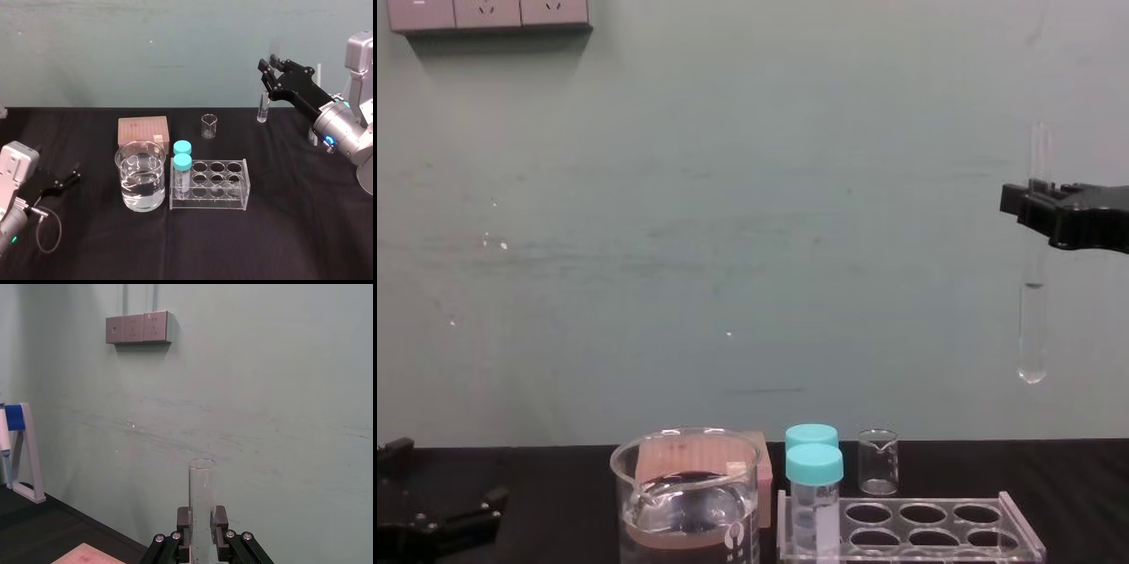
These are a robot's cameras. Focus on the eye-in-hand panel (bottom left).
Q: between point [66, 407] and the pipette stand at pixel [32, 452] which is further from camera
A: point [66, 407]
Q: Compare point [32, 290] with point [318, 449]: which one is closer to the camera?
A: point [318, 449]
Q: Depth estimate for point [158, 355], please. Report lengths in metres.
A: 0.816 meters
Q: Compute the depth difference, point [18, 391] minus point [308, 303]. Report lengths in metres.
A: 0.730 meters
